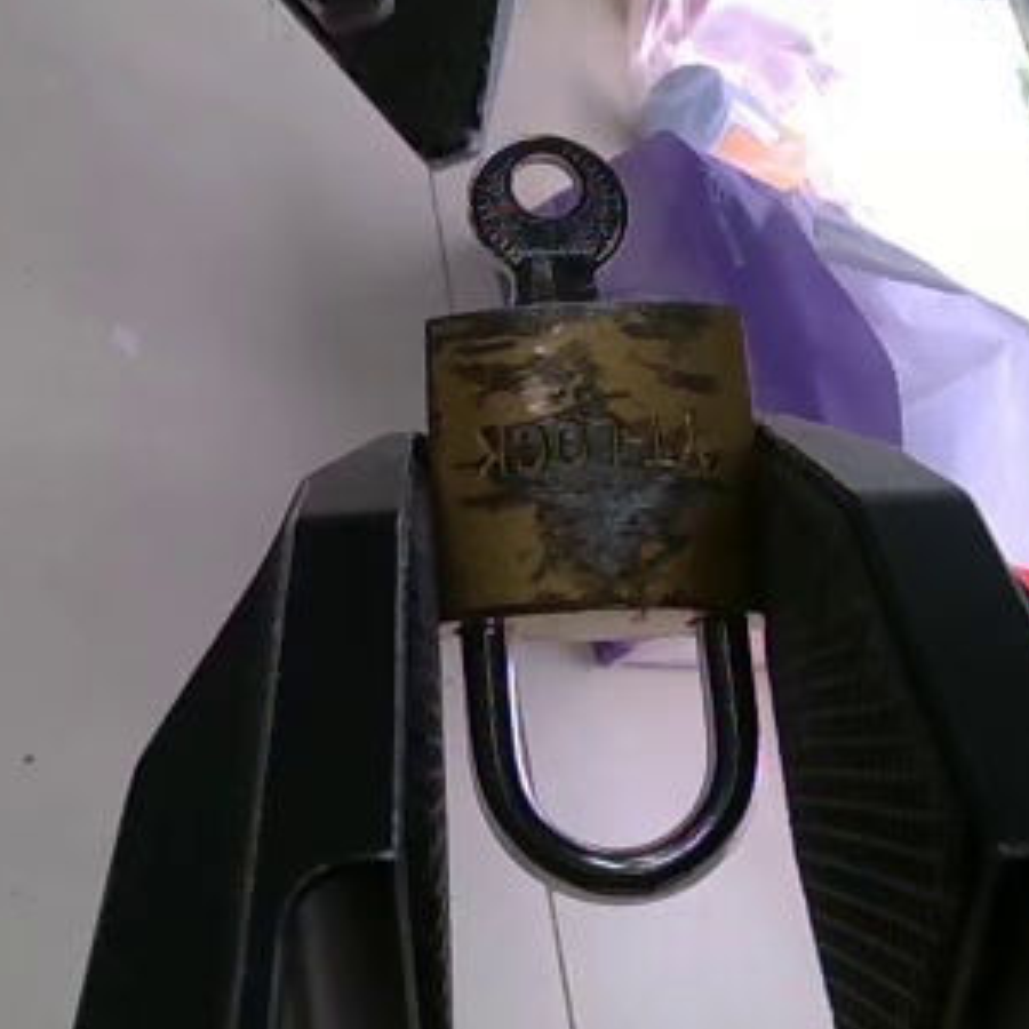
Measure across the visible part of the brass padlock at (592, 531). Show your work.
Actual span ≈ 6.4 cm
Edge pixels: (588, 152), (596, 896)
Span in pixels = √((596 − 588)² + (896 − 152)²) = 744 px
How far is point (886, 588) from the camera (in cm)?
7.1
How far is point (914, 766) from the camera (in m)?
0.065
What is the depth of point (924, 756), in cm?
6.3
